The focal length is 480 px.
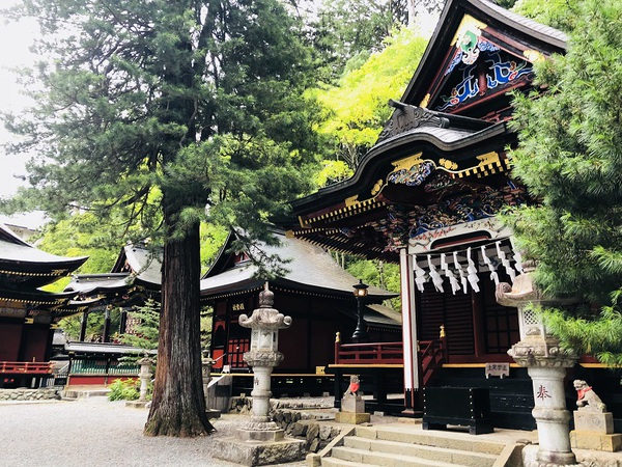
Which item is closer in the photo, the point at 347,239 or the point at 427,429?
the point at 427,429

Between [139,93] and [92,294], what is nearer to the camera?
[139,93]

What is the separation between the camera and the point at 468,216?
30.3 feet

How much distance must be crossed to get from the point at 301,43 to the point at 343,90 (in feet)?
22.4

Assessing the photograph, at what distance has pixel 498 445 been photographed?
6.41 metres

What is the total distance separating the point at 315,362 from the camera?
1753 centimetres

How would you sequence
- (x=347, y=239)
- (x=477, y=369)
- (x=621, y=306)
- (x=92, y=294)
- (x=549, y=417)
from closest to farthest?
(x=621, y=306)
(x=549, y=417)
(x=477, y=369)
(x=347, y=239)
(x=92, y=294)

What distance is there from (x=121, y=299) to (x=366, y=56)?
19.1 meters

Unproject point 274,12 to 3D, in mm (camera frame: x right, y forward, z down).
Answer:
(-891, 11586, -5336)

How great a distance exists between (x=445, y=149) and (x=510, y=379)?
4.39 meters

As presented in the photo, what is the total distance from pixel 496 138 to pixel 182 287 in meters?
6.94

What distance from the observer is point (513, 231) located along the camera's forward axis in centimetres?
449

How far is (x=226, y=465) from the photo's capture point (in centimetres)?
752

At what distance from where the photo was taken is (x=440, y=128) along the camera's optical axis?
845cm

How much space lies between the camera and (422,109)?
9023 mm

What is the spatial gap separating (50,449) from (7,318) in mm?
15190

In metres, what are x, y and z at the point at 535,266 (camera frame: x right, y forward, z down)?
(2.22, 4.72, 0.32)

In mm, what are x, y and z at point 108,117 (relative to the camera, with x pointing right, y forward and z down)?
(-3949, 9320, -2252)

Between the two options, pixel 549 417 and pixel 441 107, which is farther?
pixel 441 107

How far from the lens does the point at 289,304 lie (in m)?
17.2

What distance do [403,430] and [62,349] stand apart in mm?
32378

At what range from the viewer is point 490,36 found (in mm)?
9422

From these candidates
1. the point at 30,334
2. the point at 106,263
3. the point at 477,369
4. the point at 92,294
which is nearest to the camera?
the point at 477,369
